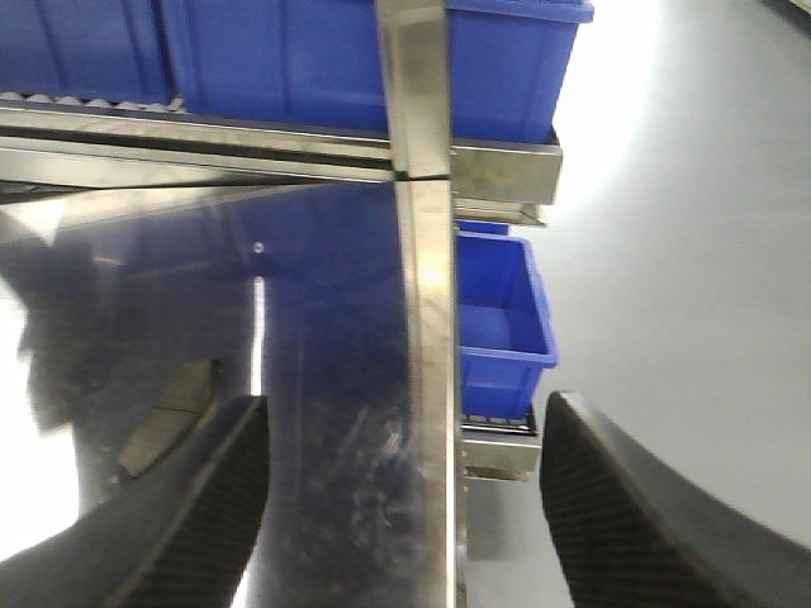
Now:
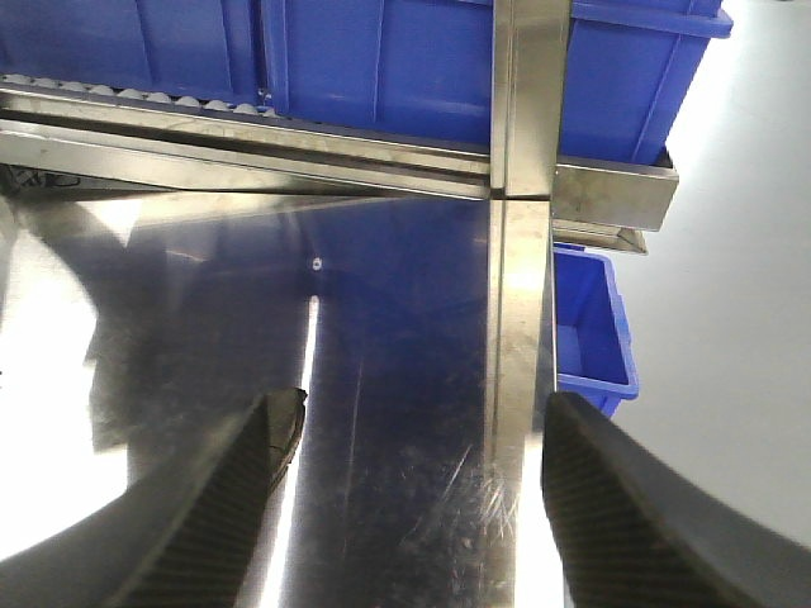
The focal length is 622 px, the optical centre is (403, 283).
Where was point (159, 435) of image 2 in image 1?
[76, 408]
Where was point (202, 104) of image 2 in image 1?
[112, 105]
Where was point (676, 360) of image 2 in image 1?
[598, 333]
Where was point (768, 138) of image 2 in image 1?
[677, 123]
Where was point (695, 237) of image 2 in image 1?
[613, 219]
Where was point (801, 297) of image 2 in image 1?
[710, 267]
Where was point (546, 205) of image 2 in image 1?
[446, 184]
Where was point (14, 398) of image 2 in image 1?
out of view
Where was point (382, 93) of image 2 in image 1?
[287, 87]
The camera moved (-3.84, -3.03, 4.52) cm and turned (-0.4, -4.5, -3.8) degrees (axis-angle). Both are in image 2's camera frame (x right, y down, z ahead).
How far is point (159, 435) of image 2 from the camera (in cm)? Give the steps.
In image 1: (76, 408)
Lens distortion: small
With the camera's turn undone = (76, 408) rotated by (0.4, 4.5, 3.8) degrees = (129, 379)
Disparity in y = 379 − 435 = -56 px
Pixels from centre = 379 − 283 = 96 px
Depth = (focal length × move down − pixels from centre × move ahead) / disparity = (622 × (-3.03) − 96 × 4.52) / (-56) = (-1884.66 − 433.92) / (-56) = -2318.58 / (-56) = 41.4 cm
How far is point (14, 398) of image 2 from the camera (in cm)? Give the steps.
In image 1: out of view, so can't triangulate
Estimated depth ≈ 45.8 cm
